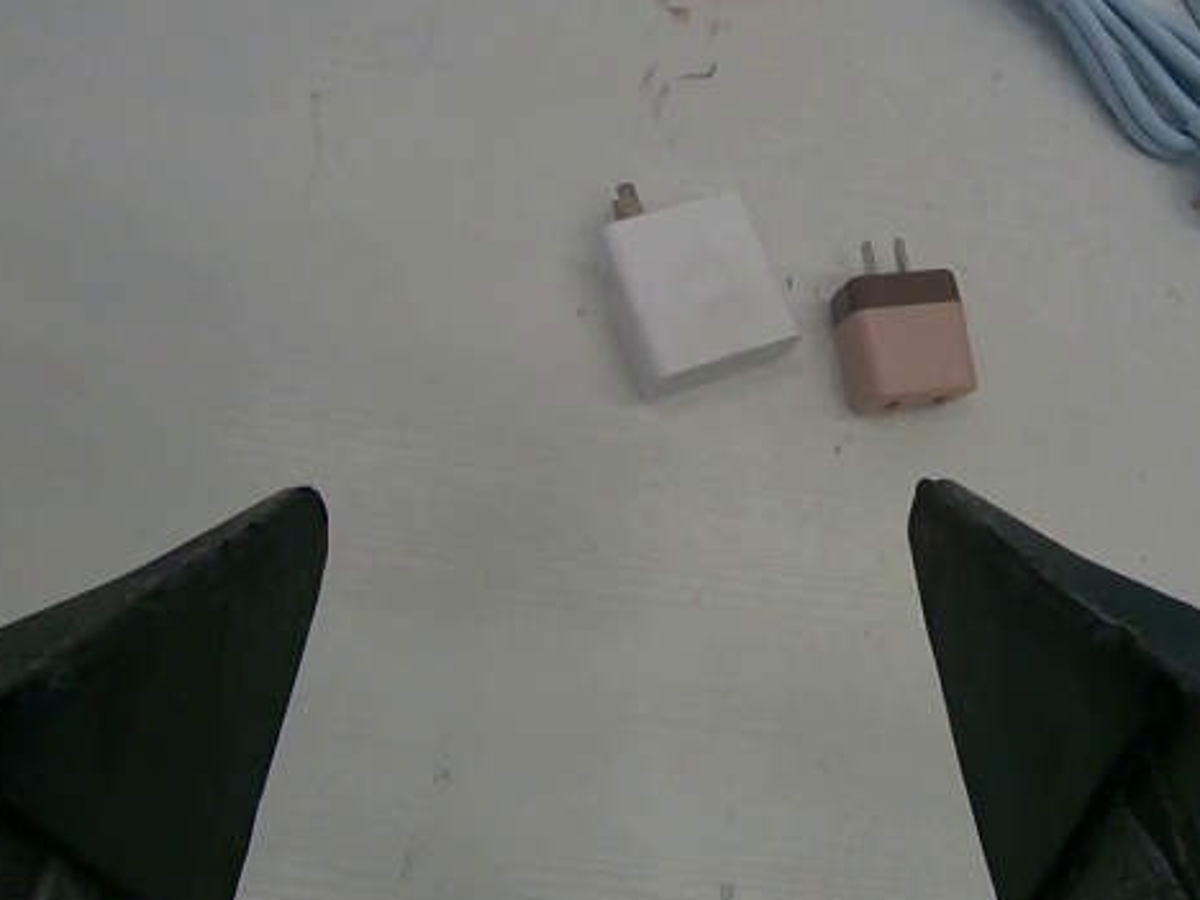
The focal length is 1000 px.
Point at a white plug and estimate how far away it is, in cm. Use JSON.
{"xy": [696, 296], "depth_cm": 32.5}
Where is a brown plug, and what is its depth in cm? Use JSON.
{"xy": [901, 321], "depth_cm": 34.0}
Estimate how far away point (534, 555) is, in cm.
32.0
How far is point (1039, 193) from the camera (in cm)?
39.9
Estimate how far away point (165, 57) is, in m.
0.352
